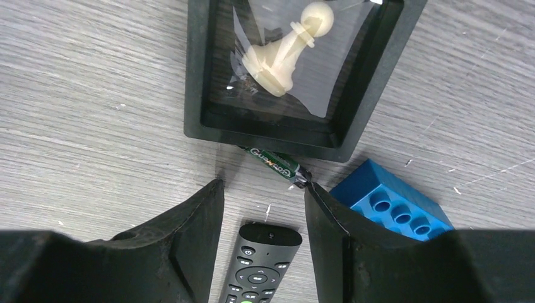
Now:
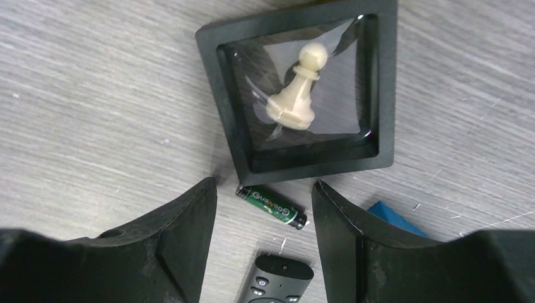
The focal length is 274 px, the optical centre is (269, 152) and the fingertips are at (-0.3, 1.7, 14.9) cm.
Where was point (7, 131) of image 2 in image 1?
out of view
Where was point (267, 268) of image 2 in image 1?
[252, 237]
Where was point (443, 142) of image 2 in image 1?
[438, 88]
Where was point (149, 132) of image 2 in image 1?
[100, 96]
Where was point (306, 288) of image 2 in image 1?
[295, 254]
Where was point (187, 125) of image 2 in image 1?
[143, 85]
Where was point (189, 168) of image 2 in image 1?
[154, 136]
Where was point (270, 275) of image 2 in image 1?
[256, 244]
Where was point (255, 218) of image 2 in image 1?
[235, 186]
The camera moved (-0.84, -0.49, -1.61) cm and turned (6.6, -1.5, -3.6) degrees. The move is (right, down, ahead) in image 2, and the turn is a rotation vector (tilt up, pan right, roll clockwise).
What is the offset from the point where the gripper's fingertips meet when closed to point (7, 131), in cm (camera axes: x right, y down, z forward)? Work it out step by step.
In image 1: out of view, so can't triangulate
Depth by eye ≈ 14.1 cm
Right of the camera = (x − centre x) × depth / focal length = (7 − 269) × 14.1 / 274 = -13.5 cm
Down from the camera = (y − centre y) × depth / focal length = (131 − 152) × 14.1 / 274 = -1.1 cm
Offset = (right, down, depth) − fingertips = (-13.5, -1.1, 14.1) − (-0.3, 1.7, 14.9) = (-13.2, -2.8, -0.8) cm
Between the fingers? no
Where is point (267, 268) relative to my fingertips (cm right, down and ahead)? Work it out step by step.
In image 1: (252, 237)
Lens distortion: small
With the camera's turn undone = (252, 237) rotated by (-6.6, 1.5, 3.6) degrees = (252, 272)
Shift in x = 252 − 267 = -15 px
Pixels from centre = 252 − 269 = -17 px
Depth = (focal length × move right − pixels from centre × move ahead) / shift = (274 × (-0.84) − (-17) × (-1.61)) / (-15) = (-230.16 − 27.37) / (-15) = -257.53 / (-15) = 17.2 cm
Right of the camera = (x − centre x) × depth / focal length = (267 − 269) × 17.2 / 274 = -0.1 cm
Down from the camera = (y − centre y) × depth / focal length = (268 − 152) × 17.2 / 274 = 7.3 cm
Offset = (right, down, depth) − fingertips = (-0.1, 7.3, 17.2) − (-0.3, 1.7, 14.9) = (0.2, 5.6, 2.3) cm
Between the fingers? no
